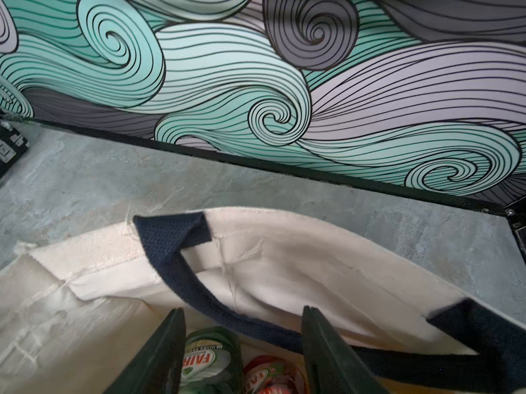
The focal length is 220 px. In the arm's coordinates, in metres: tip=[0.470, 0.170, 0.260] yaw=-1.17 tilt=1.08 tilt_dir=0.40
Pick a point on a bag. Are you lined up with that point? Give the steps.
Bag: at (245, 248)
Where the gripper would land, going straight down: (238, 349)
Gap right in the image ≈ 0.002 m
Gap up in the image ≈ 0.047 m
Image right, in the arm's axes = (cos(yaw), sin(yaw)) = (cos(-1.17), sin(-1.17)) = (0.390, -0.921)
Image up, in the arm's axes = (-sin(yaw), cos(yaw)) = (0.921, 0.390)
Move = gap right × image right + gap up × image up = 0.002 × (0.390, -0.921) + 0.047 × (0.921, 0.390) = (0.044, 0.016) m
New position = tip + move = (0.470, 0.170) + (0.044, 0.016) = (0.514, 0.186) m
Length of the move = √(0.044² + 0.016²) = 0.047 m
Lined up (within 0.02 m)? 0.047 ≥ 0.02, so no
